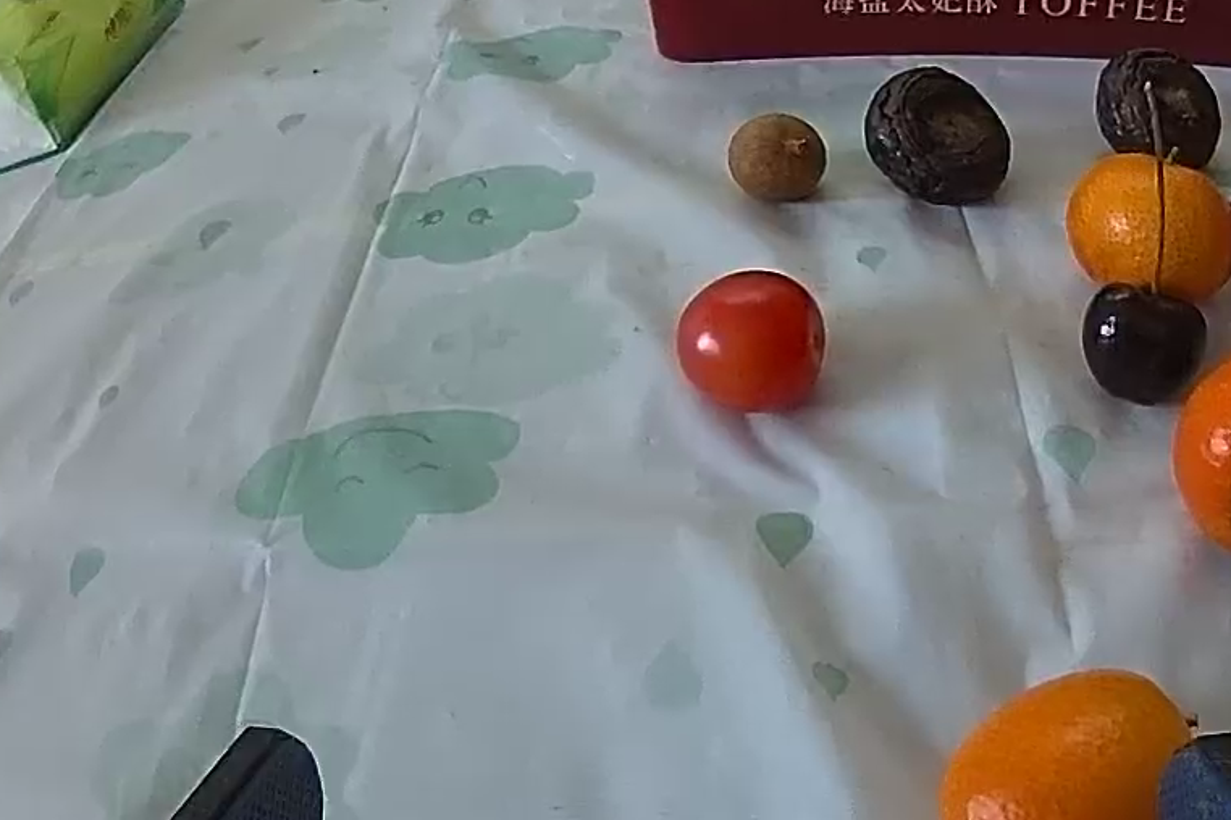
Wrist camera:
Input: Suppose a gap were cut just big enough for the red tomato near (745, 334) to drop through. Could the green tissue box near (71, 13) be dropped through it?
Output: no
Input: If each had a box made to fit it snugly and you swapped their boxes, which would rattle around loosely, the red tomato near (745, 334) or the green tissue box near (71, 13)?
Output: the red tomato
Input: A hand reaching in from which edge of the photo is more likely to knock the green tissue box near (71, 13), right or left?
Output: left
Input: To tow the green tissue box near (71, 13) toward the nearer side edge of the picture, do you pull it right?
Output: no
